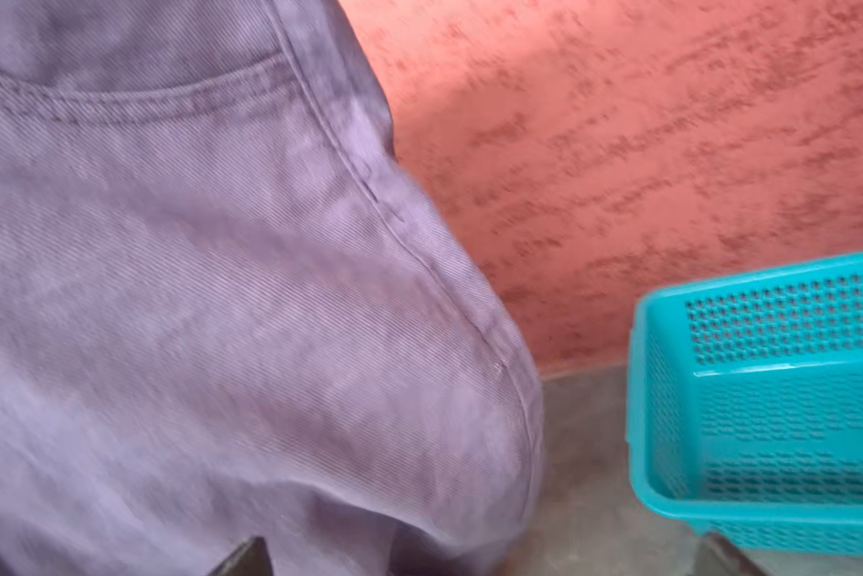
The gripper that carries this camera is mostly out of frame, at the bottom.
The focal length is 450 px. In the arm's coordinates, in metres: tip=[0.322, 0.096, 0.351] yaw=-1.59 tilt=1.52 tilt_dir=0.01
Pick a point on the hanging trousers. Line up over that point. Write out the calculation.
Hanging trousers: pixel (122, 301)
Going straight down, the gripper lands: below the picture
Offset right in the picture ≈ -0.114 m
Offset up in the picture ≈ 0.090 m
Picture right, in the arm's axes = (cos(yaw), sin(yaw)) = (cos(-1.59), sin(-1.59)) = (-0.019, -1.000)
Picture up, in the arm's axes = (-sin(yaw), cos(yaw)) = (1.000, -0.019)
Move = offset right × picture right + offset up × picture up = -0.114 × (-0.019, -1.000) + 0.090 × (1.000, -0.019) = (0.092, 0.112) m
Goal = tip + move = (0.322, 0.096) + (0.092, 0.112) = (0.414, 0.208) m
Length of the move = √(0.092² + 0.112²) = 0.145 m
Already lined up (within 0.02 m)? 0.145 ≥ 0.02, so no
